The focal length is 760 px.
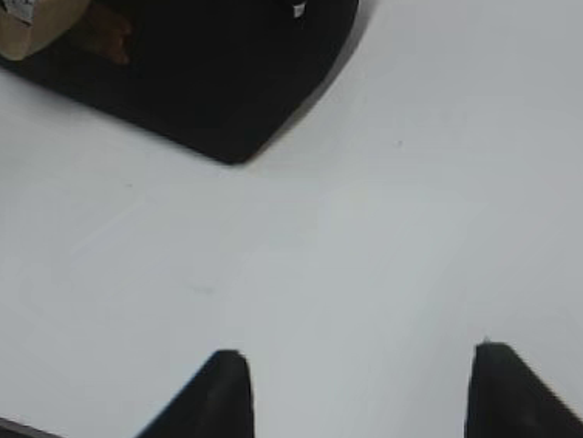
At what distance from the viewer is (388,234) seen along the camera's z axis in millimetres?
393

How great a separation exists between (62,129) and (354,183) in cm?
16.7

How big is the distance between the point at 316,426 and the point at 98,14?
0.23m

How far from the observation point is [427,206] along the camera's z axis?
0.40 m

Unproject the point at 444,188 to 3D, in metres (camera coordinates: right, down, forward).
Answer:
(0.083, -0.017, 0.409)

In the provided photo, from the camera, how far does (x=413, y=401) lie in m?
0.34

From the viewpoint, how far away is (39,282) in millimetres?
387

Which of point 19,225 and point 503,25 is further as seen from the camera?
point 503,25

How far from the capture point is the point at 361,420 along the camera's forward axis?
0.33m

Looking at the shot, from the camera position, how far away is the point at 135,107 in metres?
0.43

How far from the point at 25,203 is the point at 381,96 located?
0.671 feet

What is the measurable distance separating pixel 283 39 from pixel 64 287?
17.4cm

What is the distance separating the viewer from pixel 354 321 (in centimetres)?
36.3

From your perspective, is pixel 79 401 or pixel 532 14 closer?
pixel 79 401

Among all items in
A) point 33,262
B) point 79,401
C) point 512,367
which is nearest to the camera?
point 512,367

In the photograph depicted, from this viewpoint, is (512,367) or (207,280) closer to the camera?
(512,367)

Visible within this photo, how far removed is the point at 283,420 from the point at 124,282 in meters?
0.11

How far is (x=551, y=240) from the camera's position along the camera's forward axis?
1.262 ft

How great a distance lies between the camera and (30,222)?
409mm

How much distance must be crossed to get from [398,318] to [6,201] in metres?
0.21

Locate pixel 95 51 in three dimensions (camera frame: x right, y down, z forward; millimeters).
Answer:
(-103, -89, 424)

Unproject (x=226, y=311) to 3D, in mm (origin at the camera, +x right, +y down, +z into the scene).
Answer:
(-31, 45, 371)

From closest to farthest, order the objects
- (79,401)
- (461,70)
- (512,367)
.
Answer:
(512,367), (79,401), (461,70)
